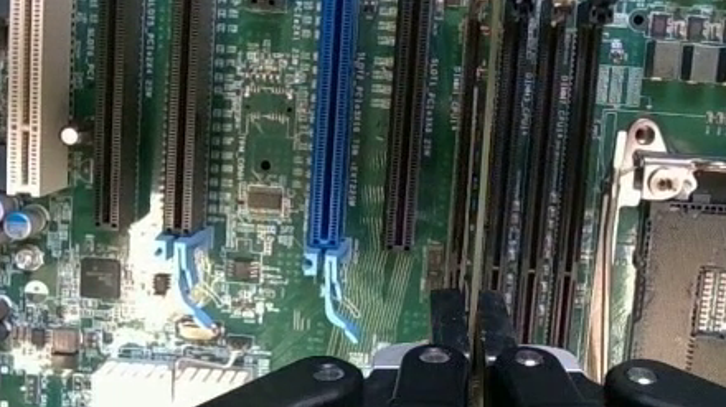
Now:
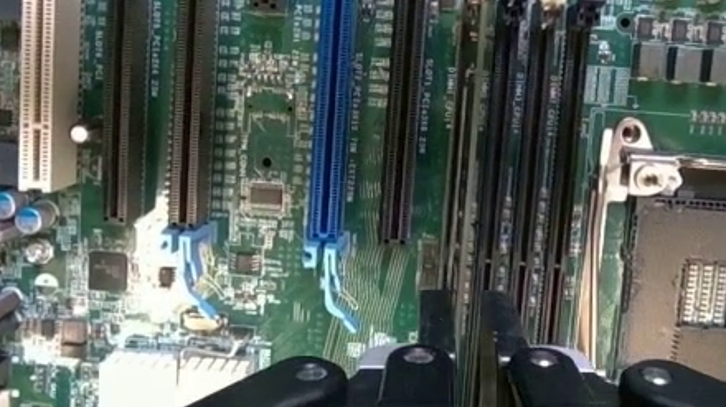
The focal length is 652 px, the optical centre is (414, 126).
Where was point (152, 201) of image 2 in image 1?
[146, 206]
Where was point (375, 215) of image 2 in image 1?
[378, 220]
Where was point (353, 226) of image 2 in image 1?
[355, 232]
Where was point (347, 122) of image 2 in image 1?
[348, 124]
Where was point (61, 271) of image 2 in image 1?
[52, 278]
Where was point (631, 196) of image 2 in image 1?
[644, 201]
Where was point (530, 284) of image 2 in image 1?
[539, 291]
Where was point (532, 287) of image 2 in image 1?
[541, 295]
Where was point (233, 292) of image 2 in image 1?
[230, 300]
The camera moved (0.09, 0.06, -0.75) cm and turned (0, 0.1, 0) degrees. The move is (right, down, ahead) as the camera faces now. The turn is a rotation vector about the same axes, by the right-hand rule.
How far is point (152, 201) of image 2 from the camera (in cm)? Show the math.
Match in image 1: (146, 206)
Lens distortion: small
Without the rotation = (146, 206) rotated by (0, -0.1, 0) degrees = (145, 206)
Disparity in x = 145 - 152 = -7 px, too small to triangulate
Depth by eye ~ 19.4 cm
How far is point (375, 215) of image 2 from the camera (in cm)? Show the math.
Match in image 1: (378, 220)
Lens distortion: small
Without the rotation = (378, 220) rotated by (0, -0.1, 0) degrees = (377, 220)
Disparity in y = 220 - 215 = 5 px, too small to triangulate
Depth by eye ~ 19.5 cm
